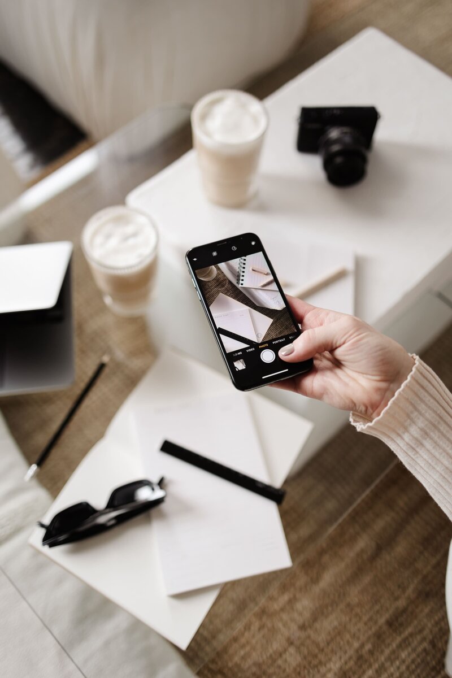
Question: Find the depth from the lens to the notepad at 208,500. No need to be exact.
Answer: Around 843 mm.

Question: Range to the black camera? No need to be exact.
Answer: It's roughly 938 mm from the lens.

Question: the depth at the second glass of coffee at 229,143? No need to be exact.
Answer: 871 mm from the camera.

